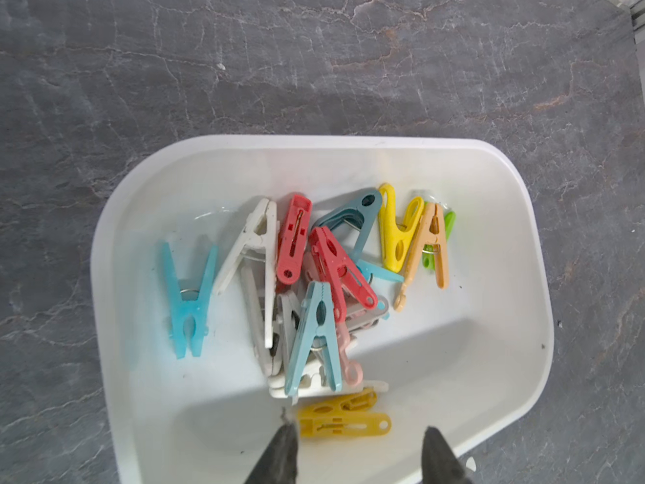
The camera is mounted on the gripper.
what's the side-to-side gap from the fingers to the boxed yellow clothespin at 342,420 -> Left: 0.3 in
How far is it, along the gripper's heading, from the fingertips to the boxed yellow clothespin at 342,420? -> 2.7 in
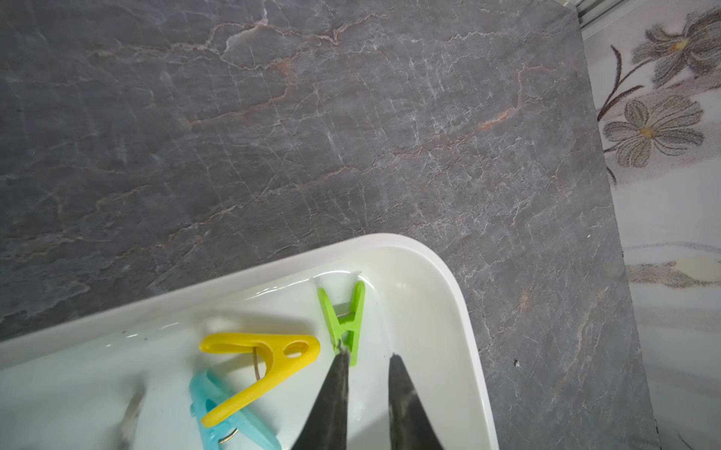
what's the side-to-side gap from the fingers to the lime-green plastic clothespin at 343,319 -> Left: 0.6 in
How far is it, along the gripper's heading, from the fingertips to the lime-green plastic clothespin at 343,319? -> 2.0 in
